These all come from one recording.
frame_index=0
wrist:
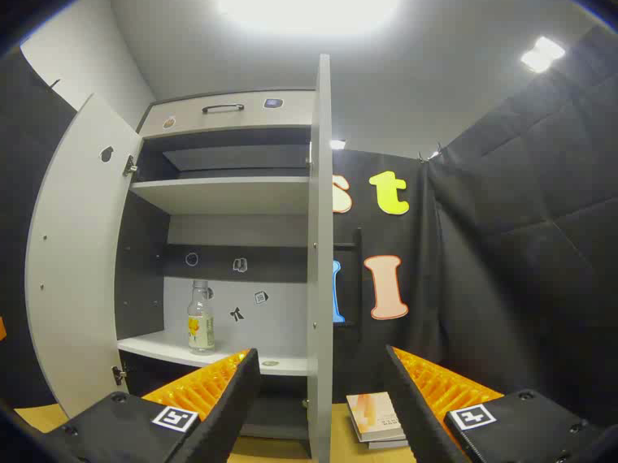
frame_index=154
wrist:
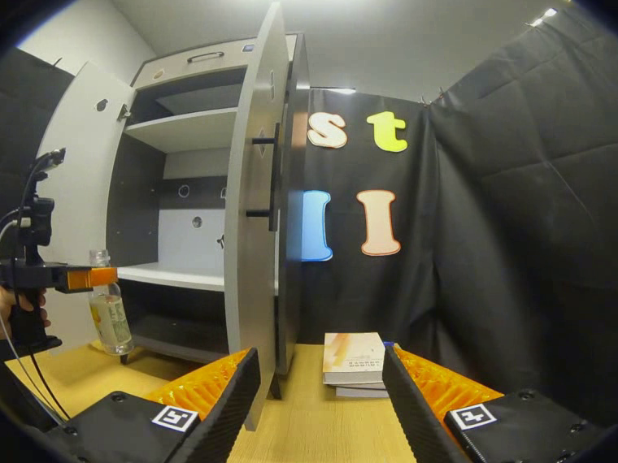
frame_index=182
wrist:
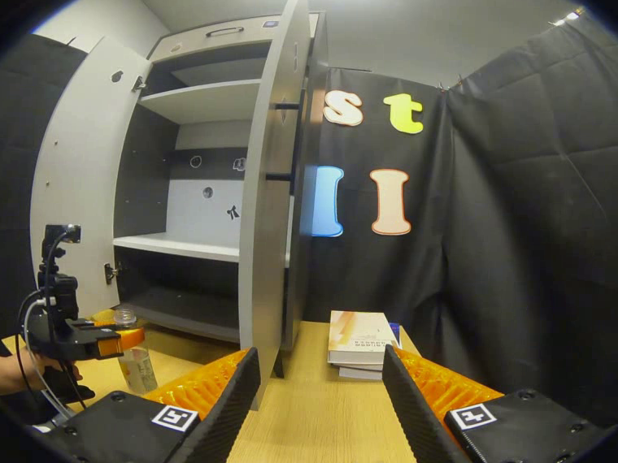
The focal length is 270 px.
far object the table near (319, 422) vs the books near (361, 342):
the books
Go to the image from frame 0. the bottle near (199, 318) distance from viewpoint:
54.1 centimeters
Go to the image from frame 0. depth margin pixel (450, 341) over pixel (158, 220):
14.5 centimeters
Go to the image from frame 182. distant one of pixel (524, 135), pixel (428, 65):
pixel (428, 65)
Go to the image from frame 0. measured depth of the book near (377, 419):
50.4 centimeters
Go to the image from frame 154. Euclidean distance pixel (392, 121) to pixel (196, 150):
93.0 centimeters
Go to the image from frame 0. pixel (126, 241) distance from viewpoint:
58.2 centimeters
